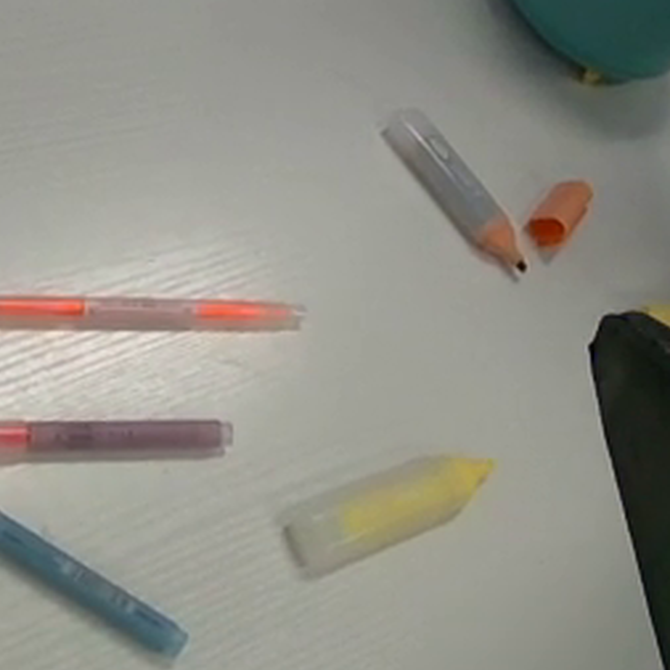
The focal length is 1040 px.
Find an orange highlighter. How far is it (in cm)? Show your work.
Location: (409, 131)
Opposite edges: (394, 114), (523, 268)
Size in the image = sqrt((523 - 394)**2 + (268 - 114)**2) = 201 px
Physical size ~ 10.5 cm
Distance from the camera = focal length * physical size / size in the image = 1040 * 10.5 / 201 = 54.3 cm
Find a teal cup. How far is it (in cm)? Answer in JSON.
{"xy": [626, 25], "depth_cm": 58.6}
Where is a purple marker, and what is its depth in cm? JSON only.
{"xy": [33, 440], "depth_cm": 37.6}
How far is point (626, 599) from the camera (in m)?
0.466
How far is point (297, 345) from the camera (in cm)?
45.6
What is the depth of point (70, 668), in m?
0.351
